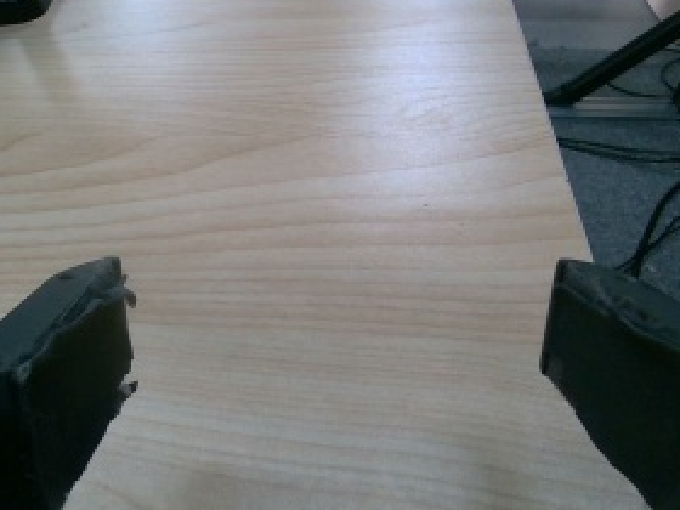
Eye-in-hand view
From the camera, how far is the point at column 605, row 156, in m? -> The camera is 1.201 m from the point at column 605, row 156.
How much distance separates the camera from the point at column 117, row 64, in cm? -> Around 23.3 cm.
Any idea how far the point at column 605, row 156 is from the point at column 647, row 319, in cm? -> It's about 126.5 cm.
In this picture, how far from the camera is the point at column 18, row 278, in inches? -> Approximately 6.0 in.
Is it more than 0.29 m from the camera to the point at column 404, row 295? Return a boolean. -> false
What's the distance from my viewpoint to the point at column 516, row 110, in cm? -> 20.3 cm, roughly.
